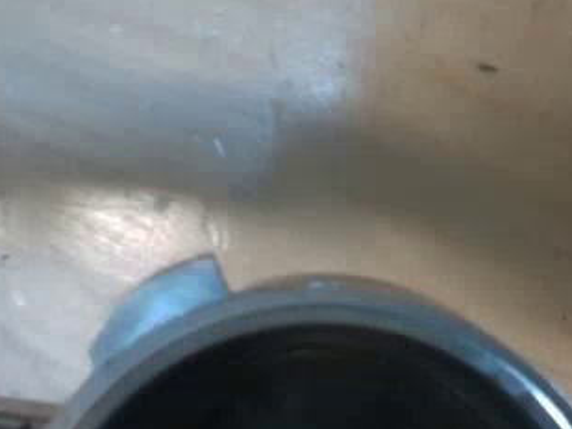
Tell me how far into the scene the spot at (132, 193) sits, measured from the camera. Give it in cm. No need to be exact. Depth: 23 cm.
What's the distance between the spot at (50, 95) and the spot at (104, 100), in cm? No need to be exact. Just about 1 cm.
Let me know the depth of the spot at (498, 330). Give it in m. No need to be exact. 0.22 m, roughly.
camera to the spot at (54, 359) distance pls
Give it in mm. 238 mm or so.
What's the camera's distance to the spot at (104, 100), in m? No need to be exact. The depth is 0.22 m.
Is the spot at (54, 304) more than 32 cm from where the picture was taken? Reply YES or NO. NO.
